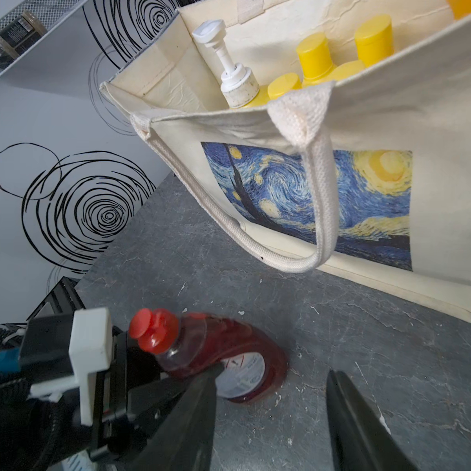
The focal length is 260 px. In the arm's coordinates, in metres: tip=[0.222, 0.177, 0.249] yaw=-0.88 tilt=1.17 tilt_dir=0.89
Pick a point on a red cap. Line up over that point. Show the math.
Red cap: pixel (157, 331)
Going straight down, the gripper lands at: (368, 432)
Offset right in the picture: about -0.113 m
Offset up in the picture: about 0.048 m
Picture right, in the arm's axes = (cos(yaw), sin(yaw)) = (cos(-0.88), sin(-0.88)) = (0.637, -0.771)
Picture up, in the arm's axes = (-sin(yaw), cos(yaw)) = (0.771, 0.637)
Move = offset right * picture right + offset up * picture up = -0.113 * (0.637, -0.771) + 0.048 * (0.771, 0.637) = (-0.035, 0.118) m
New position = tip + move = (0.222, 0.177) + (-0.035, 0.118) = (0.187, 0.295) m
Length of the move = sqrt((-0.035)^2 + 0.118^2) = 0.123 m
Already lined up (within 0.02 m)? 0.123 >= 0.02, so no
